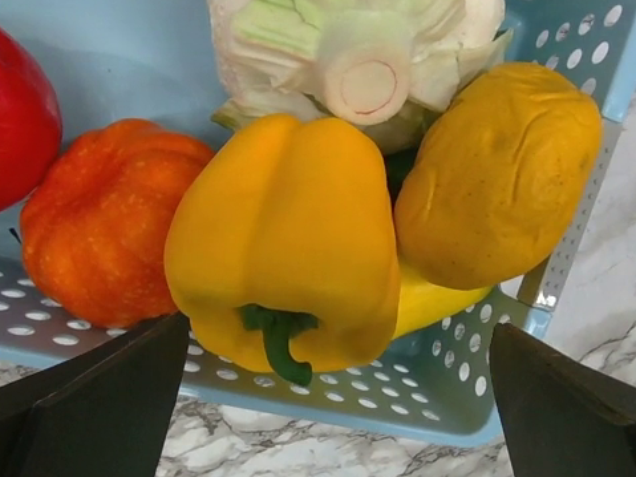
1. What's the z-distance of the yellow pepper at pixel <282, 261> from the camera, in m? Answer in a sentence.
The camera is separated from the yellow pepper at pixel <282, 261> by 0.139 metres.
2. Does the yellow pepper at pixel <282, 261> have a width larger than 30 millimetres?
yep
